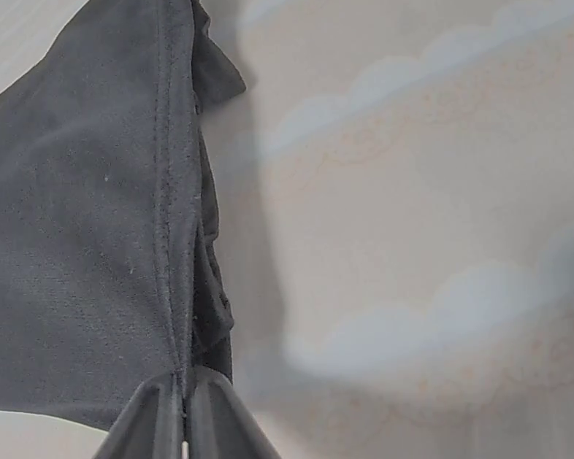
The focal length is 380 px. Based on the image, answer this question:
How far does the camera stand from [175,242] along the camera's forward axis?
0.111m

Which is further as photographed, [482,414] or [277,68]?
[277,68]

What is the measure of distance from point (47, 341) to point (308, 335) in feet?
0.323

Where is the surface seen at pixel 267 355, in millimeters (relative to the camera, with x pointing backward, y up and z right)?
(-110, -37, -5)

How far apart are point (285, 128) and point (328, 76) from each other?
0.026 metres

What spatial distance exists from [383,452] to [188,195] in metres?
0.090

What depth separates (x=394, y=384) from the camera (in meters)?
0.098

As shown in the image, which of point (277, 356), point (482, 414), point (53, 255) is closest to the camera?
point (482, 414)

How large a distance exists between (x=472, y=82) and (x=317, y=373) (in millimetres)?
99

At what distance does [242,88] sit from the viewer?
0.481 ft

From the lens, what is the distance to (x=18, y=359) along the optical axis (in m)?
0.129

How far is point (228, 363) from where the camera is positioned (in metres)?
0.111

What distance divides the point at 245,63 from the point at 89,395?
0.473ft

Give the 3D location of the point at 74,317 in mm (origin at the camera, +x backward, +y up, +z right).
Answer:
(-121, -34, -74)

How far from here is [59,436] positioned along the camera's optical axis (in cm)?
12.0

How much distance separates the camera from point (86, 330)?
11.8cm

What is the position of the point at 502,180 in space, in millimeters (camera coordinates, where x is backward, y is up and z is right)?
(-104, 12, 61)

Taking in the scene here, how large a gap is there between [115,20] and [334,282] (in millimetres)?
158

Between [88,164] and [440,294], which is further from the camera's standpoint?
[88,164]

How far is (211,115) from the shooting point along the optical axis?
0.490 ft

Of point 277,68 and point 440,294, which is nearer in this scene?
point 440,294

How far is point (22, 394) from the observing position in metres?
0.125

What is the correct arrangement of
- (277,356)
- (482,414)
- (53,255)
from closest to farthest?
(482,414)
(277,356)
(53,255)
